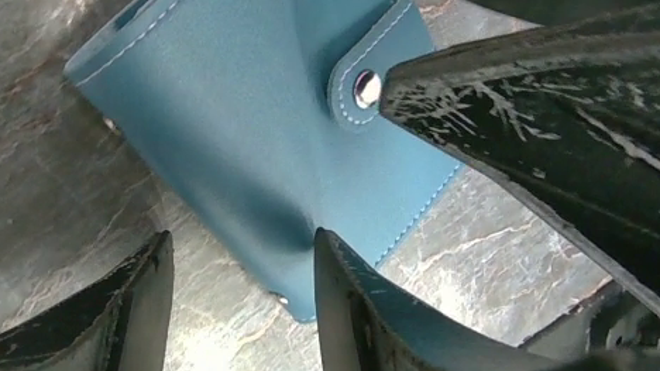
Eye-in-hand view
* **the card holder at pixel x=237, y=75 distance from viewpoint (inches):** 5.0
